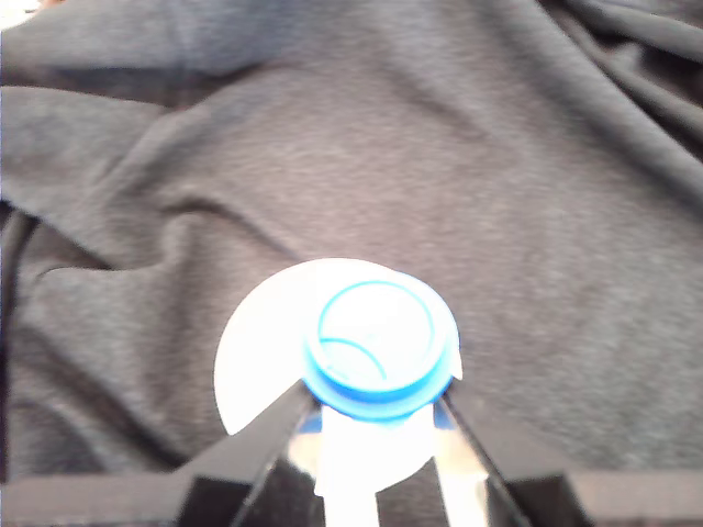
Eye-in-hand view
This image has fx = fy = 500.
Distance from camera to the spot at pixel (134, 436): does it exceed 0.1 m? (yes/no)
yes
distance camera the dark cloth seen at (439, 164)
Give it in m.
0.298 m
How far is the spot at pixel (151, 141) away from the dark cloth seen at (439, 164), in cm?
17.0 cm
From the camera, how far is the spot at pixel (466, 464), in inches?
3.7 in
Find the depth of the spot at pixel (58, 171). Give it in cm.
27.8 cm
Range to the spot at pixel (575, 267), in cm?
27.0 cm
